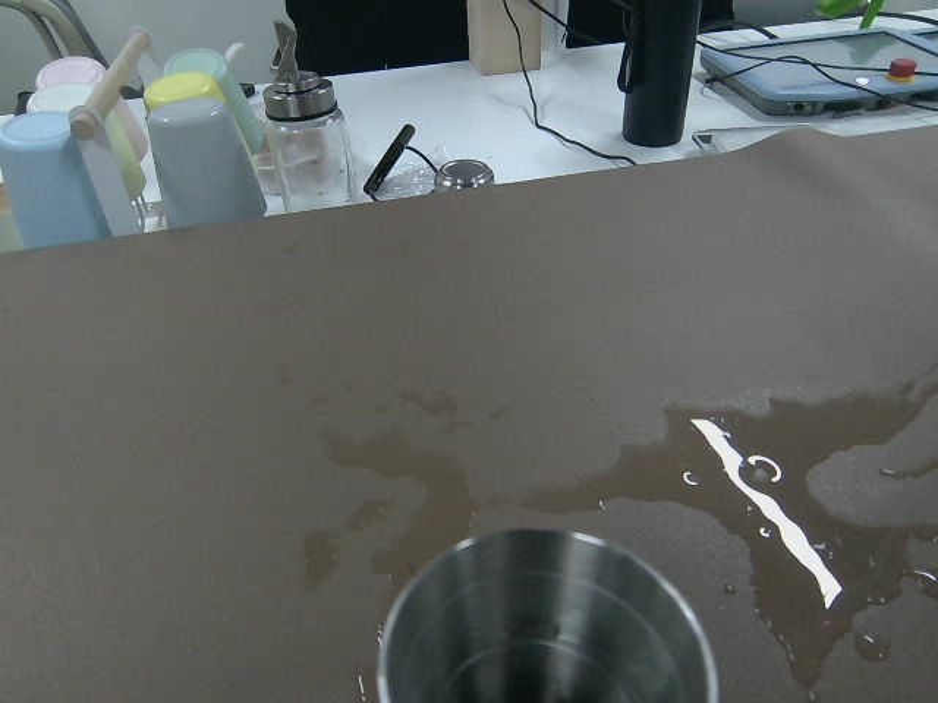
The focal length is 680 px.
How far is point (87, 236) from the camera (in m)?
0.487
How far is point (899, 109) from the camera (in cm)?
84.2
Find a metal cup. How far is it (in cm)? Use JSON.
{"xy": [545, 623], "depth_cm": 20.7}
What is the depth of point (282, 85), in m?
0.478
